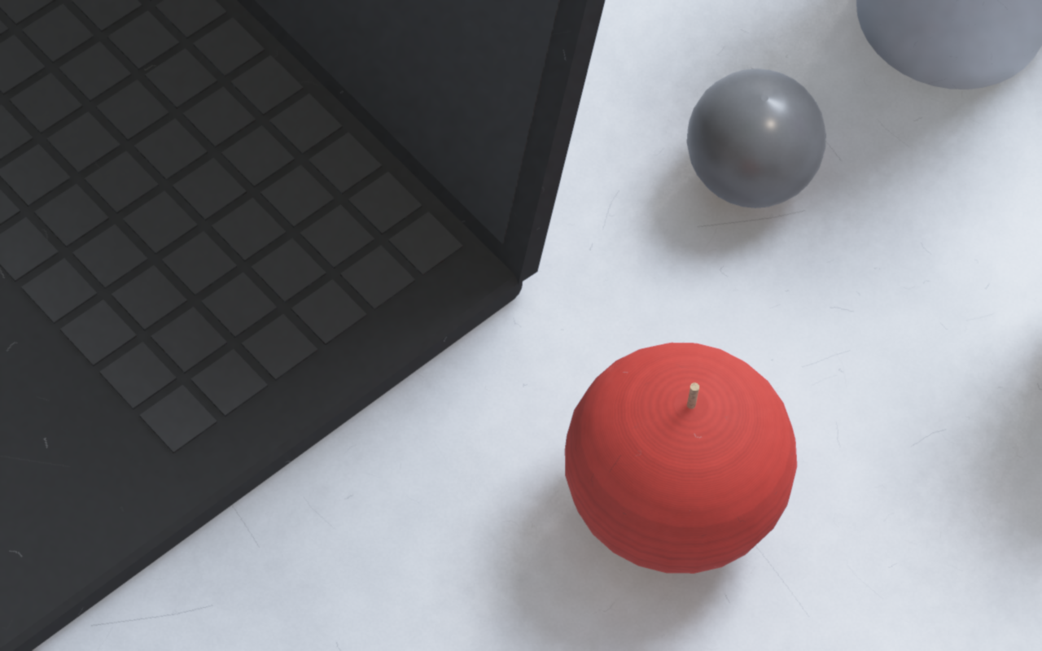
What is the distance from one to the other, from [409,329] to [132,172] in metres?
0.100

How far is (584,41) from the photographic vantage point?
2.743 feet

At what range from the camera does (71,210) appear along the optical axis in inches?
36.40

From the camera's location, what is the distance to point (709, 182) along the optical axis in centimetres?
93.5

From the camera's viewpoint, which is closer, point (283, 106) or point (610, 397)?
point (610, 397)

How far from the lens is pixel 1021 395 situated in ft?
3.031

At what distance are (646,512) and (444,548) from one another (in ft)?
0.239

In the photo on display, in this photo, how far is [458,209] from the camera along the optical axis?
929mm

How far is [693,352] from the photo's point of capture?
86.0 cm

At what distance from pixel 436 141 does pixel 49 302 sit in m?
0.125

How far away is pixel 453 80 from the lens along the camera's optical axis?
89.2 cm

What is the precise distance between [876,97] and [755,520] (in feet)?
0.612

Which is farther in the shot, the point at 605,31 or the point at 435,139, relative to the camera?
the point at 605,31

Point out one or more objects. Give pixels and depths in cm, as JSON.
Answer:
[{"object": "ball", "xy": [756, 137], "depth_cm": 92.0}]

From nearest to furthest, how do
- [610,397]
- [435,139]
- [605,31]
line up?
1. [610,397]
2. [435,139]
3. [605,31]

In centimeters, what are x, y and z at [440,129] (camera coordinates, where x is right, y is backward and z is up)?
(-2.4, -91.2, 5.8)

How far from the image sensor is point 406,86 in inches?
36.00

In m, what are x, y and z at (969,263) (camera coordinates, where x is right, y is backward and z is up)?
(0.139, -0.947, 0.019)
